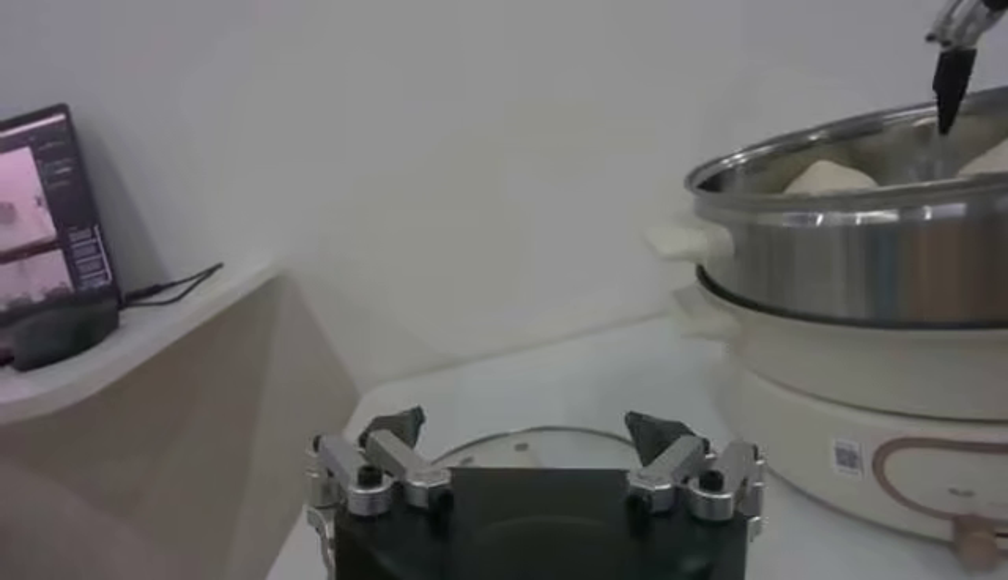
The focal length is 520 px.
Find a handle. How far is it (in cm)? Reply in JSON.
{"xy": [704, 320], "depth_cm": 36.7}
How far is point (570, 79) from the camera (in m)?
0.60
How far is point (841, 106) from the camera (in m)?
0.59
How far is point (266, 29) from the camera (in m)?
0.60
